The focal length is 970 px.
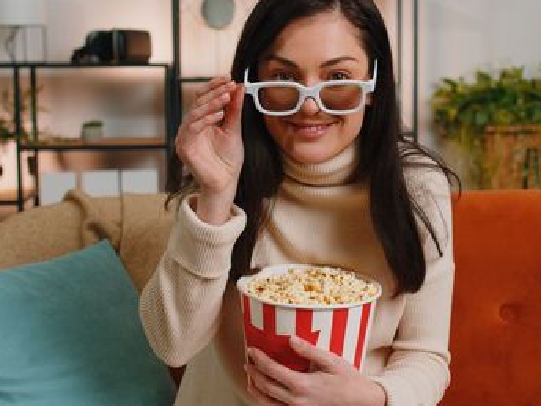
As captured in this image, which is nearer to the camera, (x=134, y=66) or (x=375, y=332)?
(x=375, y=332)

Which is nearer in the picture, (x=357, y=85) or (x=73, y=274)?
(x=357, y=85)

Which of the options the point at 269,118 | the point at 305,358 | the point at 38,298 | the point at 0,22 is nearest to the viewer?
the point at 305,358

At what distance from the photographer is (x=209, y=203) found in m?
1.37

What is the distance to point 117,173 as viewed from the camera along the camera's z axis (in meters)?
3.67

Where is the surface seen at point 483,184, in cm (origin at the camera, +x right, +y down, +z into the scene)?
(82, -7, 369)

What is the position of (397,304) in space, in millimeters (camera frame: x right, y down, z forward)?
(197, 158, 1496)

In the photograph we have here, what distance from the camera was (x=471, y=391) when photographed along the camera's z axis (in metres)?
1.90

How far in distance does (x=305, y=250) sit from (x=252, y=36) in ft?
1.13

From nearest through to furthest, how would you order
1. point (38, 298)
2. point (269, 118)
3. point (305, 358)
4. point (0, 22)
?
point (305, 358) → point (269, 118) → point (38, 298) → point (0, 22)

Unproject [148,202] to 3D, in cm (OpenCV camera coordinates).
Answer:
(-26, 0, 213)

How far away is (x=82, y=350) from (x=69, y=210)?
0.49 m

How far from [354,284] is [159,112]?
2.81m

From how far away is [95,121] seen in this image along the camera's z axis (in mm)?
3750

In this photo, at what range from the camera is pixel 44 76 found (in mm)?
3944

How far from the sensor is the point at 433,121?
160 inches

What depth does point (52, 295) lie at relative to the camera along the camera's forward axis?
5.76 ft

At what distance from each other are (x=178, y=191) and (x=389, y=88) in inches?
14.9

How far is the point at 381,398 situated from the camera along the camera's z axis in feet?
4.37

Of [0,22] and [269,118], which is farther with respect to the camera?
[0,22]

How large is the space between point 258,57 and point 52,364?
2.10 feet

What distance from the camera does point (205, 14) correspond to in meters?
3.82

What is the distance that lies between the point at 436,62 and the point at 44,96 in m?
1.61
